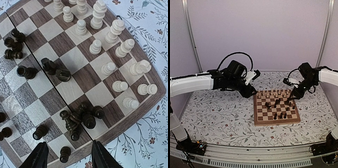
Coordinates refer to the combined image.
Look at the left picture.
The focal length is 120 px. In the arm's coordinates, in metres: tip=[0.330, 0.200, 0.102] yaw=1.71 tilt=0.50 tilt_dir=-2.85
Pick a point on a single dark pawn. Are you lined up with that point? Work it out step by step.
Single dark pawn: at (65, 154)
Spot straight below the gripper: (72, 128)
Gap right in the picture ≈ -0.009 m
Gap up in the picture ≈ -0.038 m
Picture right, in the arm's axes = (cos(yaw), sin(yaw)) = (cos(1.71), sin(1.71)) = (-0.139, 0.990)
Picture up, in the arm's axes = (-sin(yaw), cos(yaw)) = (-0.990, -0.139)
Move = gap right × picture right + gap up × picture up = -0.009 × (-0.139, 0.990) + (-0.038) × (-0.990, -0.139) = (0.039, -0.004) m
Target = tip + move = (0.330, 0.200) + (0.039, -0.004) = (0.369, 0.196) m
Length of the move = √(0.039² + (-0.004)²) = 0.039 m
Lined up (within 0.02 m)? 0.039 ≥ 0.02, so no
